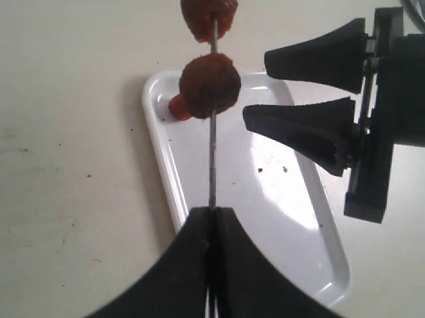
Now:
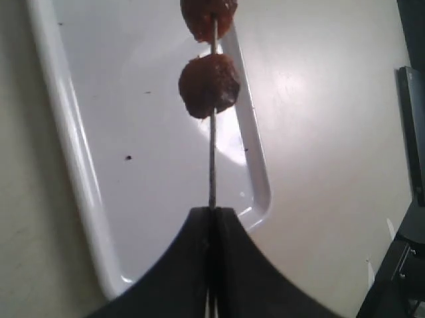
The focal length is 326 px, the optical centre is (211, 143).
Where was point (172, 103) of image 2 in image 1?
[254, 189]
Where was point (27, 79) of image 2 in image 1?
[153, 184]
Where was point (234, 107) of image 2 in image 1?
[305, 187]
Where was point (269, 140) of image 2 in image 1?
[342, 215]
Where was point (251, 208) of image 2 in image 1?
[331, 283]
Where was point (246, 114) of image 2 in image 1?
[317, 193]
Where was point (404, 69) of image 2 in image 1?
out of view
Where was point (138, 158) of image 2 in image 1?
hidden
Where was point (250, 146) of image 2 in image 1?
[324, 222]
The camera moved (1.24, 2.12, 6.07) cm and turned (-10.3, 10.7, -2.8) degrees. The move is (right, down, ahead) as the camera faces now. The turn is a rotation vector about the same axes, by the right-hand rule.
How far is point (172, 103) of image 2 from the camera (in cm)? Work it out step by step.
In image 1: (254, 189)
Lens distortion: small
With the camera's turn undone = (254, 189) rotated by (10.3, -10.7, 2.8) degrees = (192, 130)
Shift in y = 130 − 103 = 27 px
Pixels from centre = 130 − 143 = -13 px
Depth = (focal length × move down − pixels from centre × move ahead) ÷ shift = (326 × 2.12 − (-13) × 6.07) ÷ 27 = (691.12 − (-78.91)) ÷ 27 = 770.03 ÷ 27 = 28.5 cm
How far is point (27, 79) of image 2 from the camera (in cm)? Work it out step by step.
In image 1: (153, 184)
Lens distortion: small
With the camera's turn undone = (153, 184) rotated by (10.3, -10.7, 2.8) degrees = (87, 121)
Shift in x = 87 − 27 = 60 px
Pixels from centre = 87 − 211 = -124 px
Depth = (focal length × move right − pixels from centre × move ahead) ÷ shift = (326 × 1.24 − (-124) × 6.07) ÷ 60 = (404.24 − (-752.68)) ÷ 60 = 1156.92 ÷ 60 = 19.3 cm
